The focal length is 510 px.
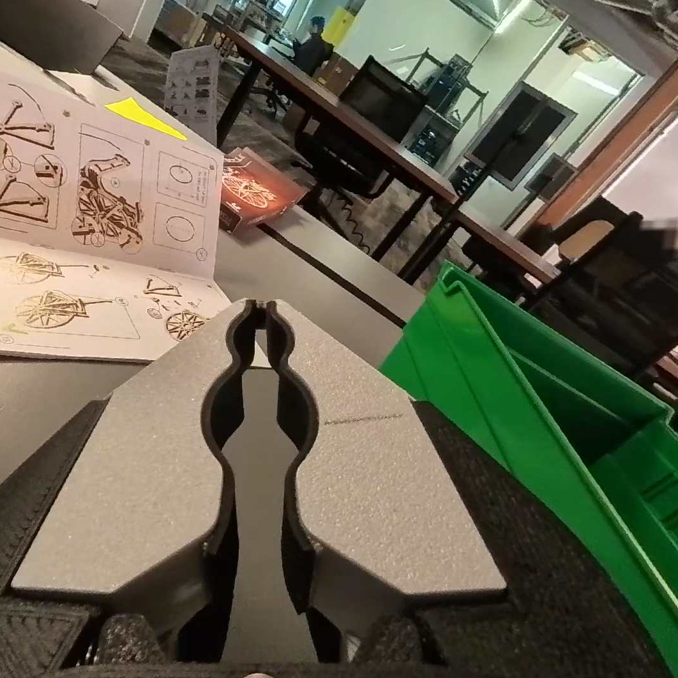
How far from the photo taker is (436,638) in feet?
0.201

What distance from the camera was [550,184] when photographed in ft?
13.780

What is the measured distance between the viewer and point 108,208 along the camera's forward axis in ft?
0.947

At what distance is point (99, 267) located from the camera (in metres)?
0.278

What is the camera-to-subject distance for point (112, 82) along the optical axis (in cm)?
59.1

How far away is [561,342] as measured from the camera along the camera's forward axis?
1.214 ft

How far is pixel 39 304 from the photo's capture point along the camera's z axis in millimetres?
223

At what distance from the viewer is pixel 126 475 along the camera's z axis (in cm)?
7.6

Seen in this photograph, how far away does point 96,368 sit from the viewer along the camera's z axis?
0.217 metres
